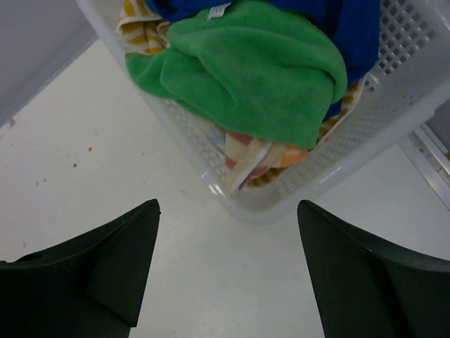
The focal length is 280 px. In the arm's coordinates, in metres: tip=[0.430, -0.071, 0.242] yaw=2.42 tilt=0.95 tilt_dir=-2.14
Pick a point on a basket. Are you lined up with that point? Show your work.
Basket: at (401, 98)
Spot straight below the gripper: (258, 197)
Error right in the picture ≈ 0.145 m
Error up in the picture ≈ 0.099 m
Picture right, in the arm's axes = (cos(yaw), sin(yaw)) = (cos(2.42), sin(2.42)) = (-0.751, 0.661)
Picture up, in the arm's axes = (-sin(yaw), cos(yaw)) = (-0.661, -0.751)
Move = error right × picture right + error up × picture up = 0.145 × (-0.751, 0.661) + 0.099 × (-0.661, -0.751) = (-0.174, 0.021) m
Goal = tip + move = (0.430, -0.071) + (-0.174, 0.021) = (0.256, -0.050) m
Length of the move = √((-0.174)² + 0.021²) = 0.175 m
Lined up (within 0.02 m)? 0.175 ≥ 0.02, so no
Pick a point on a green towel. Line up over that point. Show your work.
Green towel: at (260, 70)
Spot straight below the gripper: (258, 197)
Error right in the picture ≈ 0.010 m
Error up in the picture ≈ 0.105 m
Picture right, in the arm's axes = (cos(yaw), sin(yaw)) = (cos(2.42), sin(2.42)) = (-0.751, 0.661)
Picture up, in the arm's axes = (-sin(yaw), cos(yaw)) = (-0.661, -0.751)
Move = error right × picture right + error up × picture up = 0.010 × (-0.751, 0.661) + 0.105 × (-0.661, -0.751) = (-0.077, -0.072) m
Goal = tip + move = (0.430, -0.071) + (-0.077, -0.072) = (0.353, -0.143) m
Length of the move = √((-0.077)² + (-0.072)²) = 0.105 m
Already lined up (within 0.02 m)? 0.105 ≥ 0.02, so no
